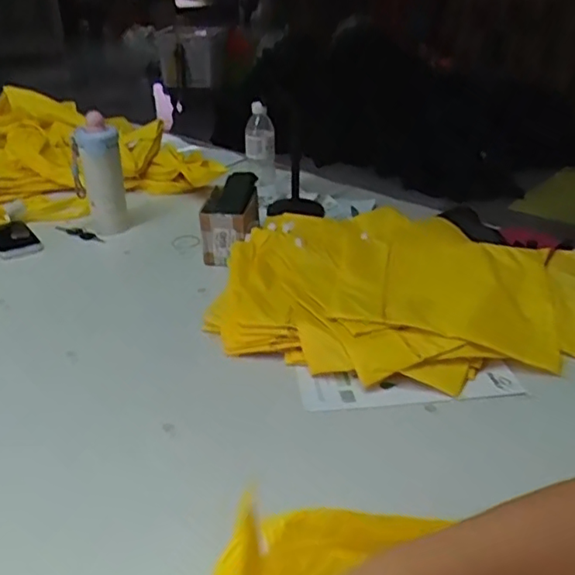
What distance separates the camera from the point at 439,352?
30.76 inches

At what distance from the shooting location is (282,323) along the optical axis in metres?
0.83

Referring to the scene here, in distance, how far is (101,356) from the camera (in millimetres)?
861

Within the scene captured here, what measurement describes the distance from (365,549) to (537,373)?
1.281 feet

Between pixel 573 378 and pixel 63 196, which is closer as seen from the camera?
pixel 573 378

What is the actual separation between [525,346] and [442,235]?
0.819ft

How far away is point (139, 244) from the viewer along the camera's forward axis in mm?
1136

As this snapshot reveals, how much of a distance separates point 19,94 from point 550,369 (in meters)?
1.47

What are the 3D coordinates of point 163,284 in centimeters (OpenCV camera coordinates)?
(-21.3, -0.6, 101.2)

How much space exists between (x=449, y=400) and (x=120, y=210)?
761mm

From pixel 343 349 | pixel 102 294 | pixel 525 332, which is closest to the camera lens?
pixel 343 349

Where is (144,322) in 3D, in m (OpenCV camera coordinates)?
(-0.222, 0.055, 0.910)

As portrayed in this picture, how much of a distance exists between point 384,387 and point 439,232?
0.35 meters

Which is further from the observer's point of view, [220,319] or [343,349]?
[220,319]

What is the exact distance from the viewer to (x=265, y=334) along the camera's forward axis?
82.1 centimetres

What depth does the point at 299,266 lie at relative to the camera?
38.36 inches

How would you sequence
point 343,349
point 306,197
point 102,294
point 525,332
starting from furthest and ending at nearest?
point 306,197 → point 102,294 → point 525,332 → point 343,349

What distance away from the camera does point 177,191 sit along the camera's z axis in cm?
137.4

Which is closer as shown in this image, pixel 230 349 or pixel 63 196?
pixel 230 349

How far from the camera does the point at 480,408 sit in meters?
0.75

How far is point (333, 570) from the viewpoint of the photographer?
51.8cm

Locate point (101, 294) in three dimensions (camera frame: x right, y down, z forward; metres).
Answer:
(-0.314, 0.011, 0.989)

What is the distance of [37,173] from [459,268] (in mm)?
1043
